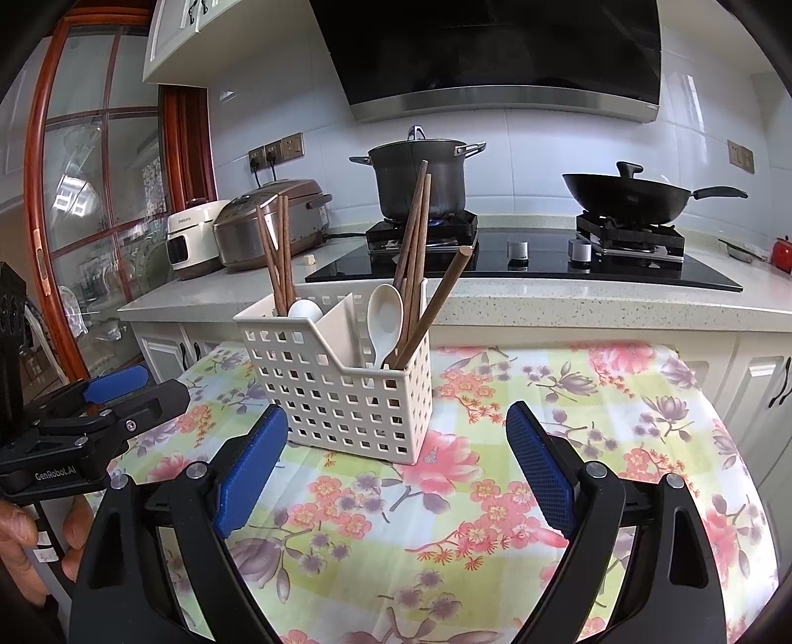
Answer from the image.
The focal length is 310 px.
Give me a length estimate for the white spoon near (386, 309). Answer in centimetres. ~6.5 centimeters.
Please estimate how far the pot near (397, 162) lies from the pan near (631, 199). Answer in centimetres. ~45.1 centimeters.
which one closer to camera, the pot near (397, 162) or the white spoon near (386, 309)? The white spoon.
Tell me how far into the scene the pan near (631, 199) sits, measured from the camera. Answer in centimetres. ~39.9 centimeters.
